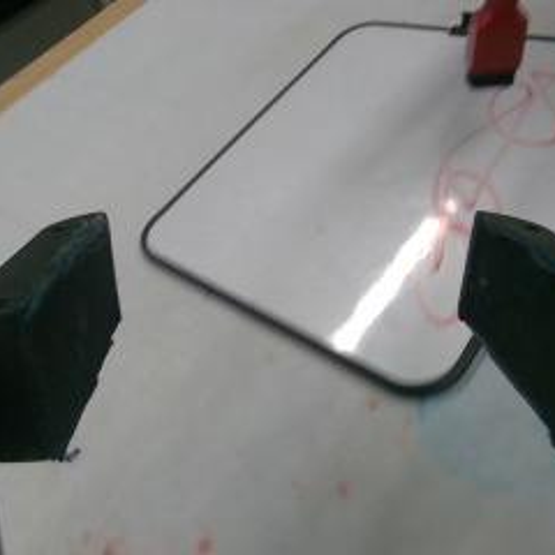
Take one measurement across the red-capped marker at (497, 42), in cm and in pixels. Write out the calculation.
Real span ≈ 2.5 cm
Opposite edges: (468, 42), (523, 42)
Span in the image = 523 − 468 = 55 px
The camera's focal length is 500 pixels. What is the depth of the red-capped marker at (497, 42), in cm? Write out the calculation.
Distance = focal length × real span / span in the image = 500 × 2.5 / 55 = 22.7 cm
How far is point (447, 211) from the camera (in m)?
0.201
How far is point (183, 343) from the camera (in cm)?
20.0
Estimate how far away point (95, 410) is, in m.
0.191
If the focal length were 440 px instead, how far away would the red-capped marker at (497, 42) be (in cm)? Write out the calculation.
Distance = focal length × real span / span in the image = 440 × 2.5 / 55 = 20.0 cm
